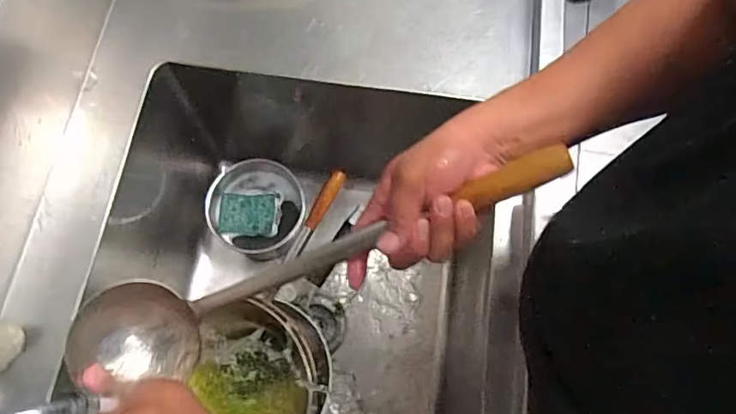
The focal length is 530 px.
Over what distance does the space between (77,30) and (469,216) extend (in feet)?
2.27

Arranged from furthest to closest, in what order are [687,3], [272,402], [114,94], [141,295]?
[272,402]
[114,94]
[141,295]
[687,3]

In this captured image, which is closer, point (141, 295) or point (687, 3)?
point (687, 3)

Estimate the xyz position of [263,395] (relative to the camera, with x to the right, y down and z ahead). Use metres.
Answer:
(-0.170, 0.306, 0.863)

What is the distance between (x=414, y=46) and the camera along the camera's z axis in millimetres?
786

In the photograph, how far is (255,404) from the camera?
864 mm

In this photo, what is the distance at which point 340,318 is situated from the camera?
1.02 meters

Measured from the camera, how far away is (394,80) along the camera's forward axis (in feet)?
2.50

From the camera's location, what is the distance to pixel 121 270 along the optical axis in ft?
3.33

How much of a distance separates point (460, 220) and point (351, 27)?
0.46 m

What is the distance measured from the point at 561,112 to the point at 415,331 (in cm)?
63.6

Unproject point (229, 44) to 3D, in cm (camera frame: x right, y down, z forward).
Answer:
(-21.0, -24.7, 80.6)

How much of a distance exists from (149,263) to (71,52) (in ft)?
1.39

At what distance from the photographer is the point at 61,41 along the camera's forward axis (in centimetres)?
79.0

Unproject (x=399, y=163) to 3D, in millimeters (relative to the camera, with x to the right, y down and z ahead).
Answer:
(25, -35, 429)

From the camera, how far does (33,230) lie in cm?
69.6

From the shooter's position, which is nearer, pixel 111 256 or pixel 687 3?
pixel 687 3

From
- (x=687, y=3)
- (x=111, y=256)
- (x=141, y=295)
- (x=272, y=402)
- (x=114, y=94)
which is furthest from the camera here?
(x=111, y=256)

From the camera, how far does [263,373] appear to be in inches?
34.21

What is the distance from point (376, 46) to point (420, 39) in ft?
0.23

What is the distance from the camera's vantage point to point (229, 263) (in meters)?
1.07

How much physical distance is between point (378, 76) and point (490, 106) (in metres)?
0.34

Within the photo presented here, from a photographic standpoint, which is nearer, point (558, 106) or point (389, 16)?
point (558, 106)
